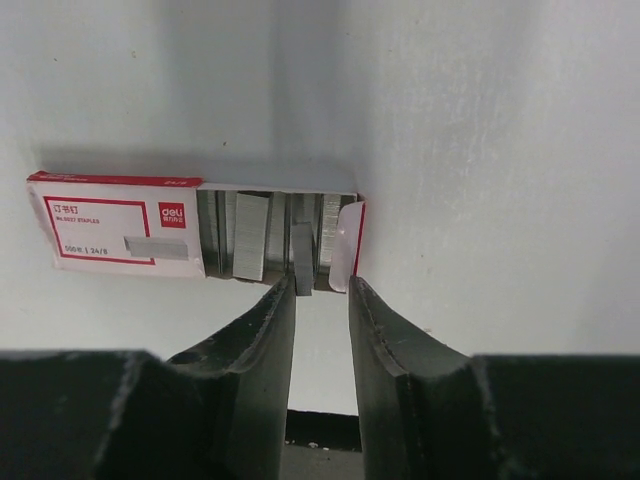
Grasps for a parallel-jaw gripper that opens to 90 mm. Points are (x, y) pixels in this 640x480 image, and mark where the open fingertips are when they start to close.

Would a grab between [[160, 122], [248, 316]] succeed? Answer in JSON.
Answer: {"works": true}

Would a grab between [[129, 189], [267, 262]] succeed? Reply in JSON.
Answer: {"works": false, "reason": "too_narrow"}

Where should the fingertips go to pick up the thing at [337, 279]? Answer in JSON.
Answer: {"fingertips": [[192, 149], [205, 291]]}

